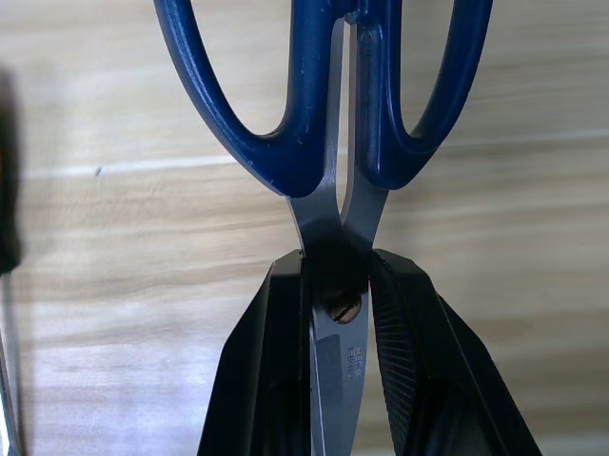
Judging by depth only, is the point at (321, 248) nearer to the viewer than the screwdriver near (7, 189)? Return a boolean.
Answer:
True
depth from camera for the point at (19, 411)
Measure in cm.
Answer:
17.1
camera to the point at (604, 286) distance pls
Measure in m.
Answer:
0.169
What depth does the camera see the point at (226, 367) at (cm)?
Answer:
6.3
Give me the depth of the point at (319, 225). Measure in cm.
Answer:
8.7
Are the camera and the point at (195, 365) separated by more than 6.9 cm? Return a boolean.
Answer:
True
